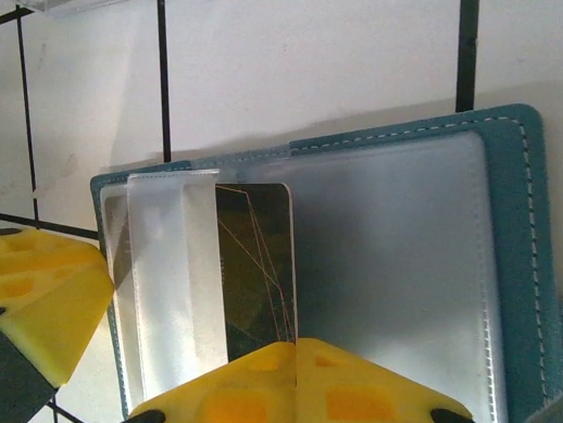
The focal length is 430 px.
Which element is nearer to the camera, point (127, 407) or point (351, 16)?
point (351, 16)

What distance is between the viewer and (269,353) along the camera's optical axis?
8.4 cm

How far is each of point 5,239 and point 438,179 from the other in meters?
0.160

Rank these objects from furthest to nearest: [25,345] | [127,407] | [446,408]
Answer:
1. [127,407]
2. [25,345]
3. [446,408]

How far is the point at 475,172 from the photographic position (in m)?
0.088

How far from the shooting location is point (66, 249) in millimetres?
164

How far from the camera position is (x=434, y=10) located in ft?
0.315

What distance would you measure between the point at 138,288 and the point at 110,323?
0.040m

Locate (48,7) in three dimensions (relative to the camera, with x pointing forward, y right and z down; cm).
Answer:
(18.4, -10.1, -8.8)

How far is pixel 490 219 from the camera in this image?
88mm

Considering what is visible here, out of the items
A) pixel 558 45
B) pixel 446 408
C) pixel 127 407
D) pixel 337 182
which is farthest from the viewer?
pixel 127 407

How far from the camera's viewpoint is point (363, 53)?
0.107 m

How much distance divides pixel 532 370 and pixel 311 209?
60 millimetres

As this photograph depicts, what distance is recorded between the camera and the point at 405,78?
0.334 feet

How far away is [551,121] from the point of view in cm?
8.6

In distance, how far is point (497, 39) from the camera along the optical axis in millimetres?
90

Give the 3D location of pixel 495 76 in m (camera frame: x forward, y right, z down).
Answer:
(0.091, 0.046, -0.029)

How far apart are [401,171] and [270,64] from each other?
0.052 meters

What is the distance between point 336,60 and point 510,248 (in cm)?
6.2

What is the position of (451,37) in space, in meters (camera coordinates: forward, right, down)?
(0.095, 0.038, -0.039)

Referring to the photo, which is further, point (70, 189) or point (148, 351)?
point (70, 189)

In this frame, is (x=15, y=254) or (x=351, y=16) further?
(x=15, y=254)

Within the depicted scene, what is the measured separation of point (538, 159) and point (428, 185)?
2.1 cm
